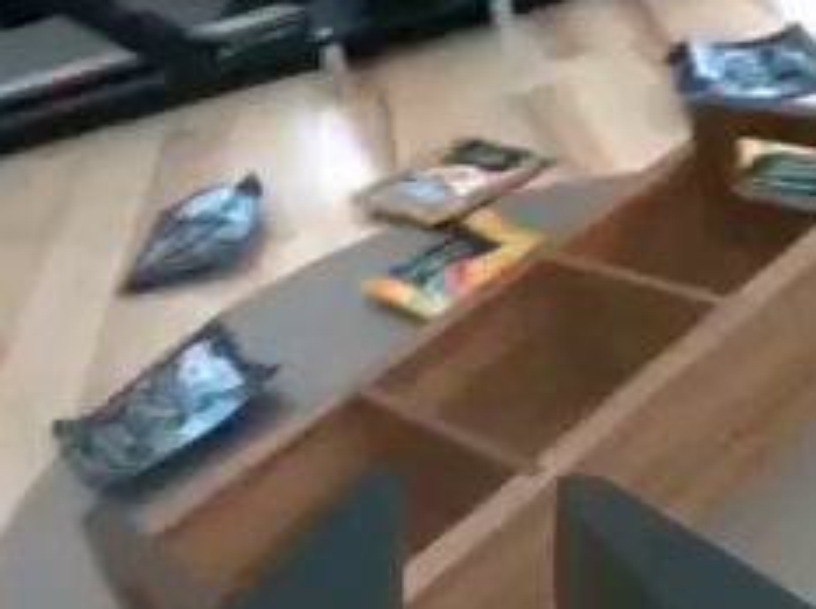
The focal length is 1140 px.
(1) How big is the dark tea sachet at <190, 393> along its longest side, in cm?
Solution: 7.2 cm
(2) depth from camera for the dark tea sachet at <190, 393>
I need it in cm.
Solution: 40.1 cm
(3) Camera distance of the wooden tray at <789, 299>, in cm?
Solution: 30.7 cm
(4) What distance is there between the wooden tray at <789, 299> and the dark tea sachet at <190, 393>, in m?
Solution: 0.203 m
